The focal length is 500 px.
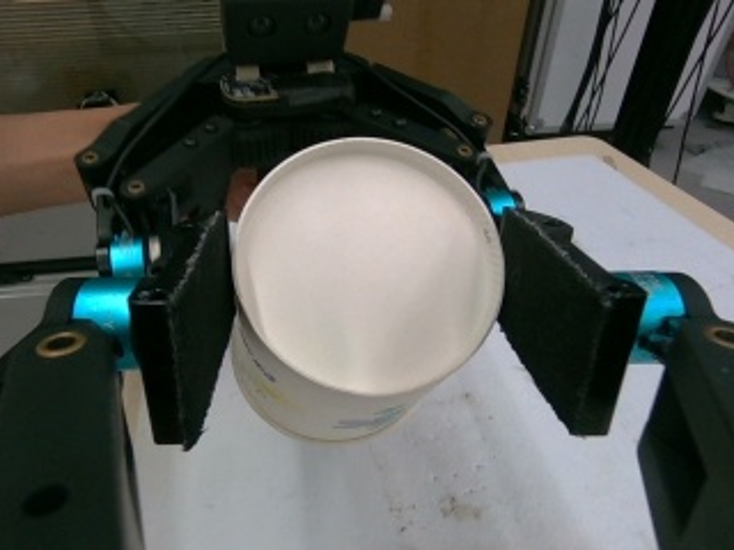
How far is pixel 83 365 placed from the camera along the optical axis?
6.3 cm

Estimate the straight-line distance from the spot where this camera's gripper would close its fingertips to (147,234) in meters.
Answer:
0.072

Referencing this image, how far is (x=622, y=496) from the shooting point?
0.276 m

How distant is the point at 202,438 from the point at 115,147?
0.662 ft

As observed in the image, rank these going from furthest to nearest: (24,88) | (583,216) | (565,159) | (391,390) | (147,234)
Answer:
(24,88)
(565,159)
(583,216)
(147,234)
(391,390)

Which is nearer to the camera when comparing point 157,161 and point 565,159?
point 157,161

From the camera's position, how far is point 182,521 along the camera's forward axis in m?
0.253

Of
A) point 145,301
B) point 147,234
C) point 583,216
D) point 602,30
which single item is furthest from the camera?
point 602,30

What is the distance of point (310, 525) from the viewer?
0.256 metres

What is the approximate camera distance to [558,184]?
56.3 centimetres

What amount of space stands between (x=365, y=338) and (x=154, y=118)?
0.113 metres

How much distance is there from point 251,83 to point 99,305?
11.5 centimetres

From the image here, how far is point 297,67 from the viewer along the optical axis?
175 mm

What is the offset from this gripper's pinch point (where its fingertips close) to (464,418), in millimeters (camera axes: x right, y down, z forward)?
(60, 82, 200)

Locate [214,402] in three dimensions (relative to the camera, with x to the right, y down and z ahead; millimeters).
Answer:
(-99, 82, 315)

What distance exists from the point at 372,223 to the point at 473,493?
0.728 feet

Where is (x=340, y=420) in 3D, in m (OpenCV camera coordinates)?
(-0.006, 0.031, 0.107)

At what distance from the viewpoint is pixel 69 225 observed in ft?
4.758

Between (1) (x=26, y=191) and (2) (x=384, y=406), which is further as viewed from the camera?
(1) (x=26, y=191)

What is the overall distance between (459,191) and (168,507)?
24.5cm

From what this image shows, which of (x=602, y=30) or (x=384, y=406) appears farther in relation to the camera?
(x=602, y=30)

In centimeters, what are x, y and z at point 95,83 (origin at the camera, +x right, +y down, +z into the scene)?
(-128.1, -90.5, 223.9)

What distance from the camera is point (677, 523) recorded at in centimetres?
6.9

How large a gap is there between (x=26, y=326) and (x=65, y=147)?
1093 millimetres

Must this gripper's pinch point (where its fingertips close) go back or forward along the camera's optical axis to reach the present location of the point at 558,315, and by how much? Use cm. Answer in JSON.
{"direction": "back", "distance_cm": 2.5}

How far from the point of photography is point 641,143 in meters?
1.378

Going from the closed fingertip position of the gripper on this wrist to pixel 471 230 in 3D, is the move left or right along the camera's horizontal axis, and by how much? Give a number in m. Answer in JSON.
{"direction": "right", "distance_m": 0.022}
